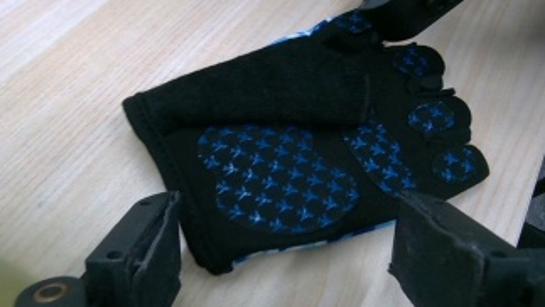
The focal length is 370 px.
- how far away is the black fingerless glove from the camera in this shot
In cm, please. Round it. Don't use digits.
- Thirteen centimetres
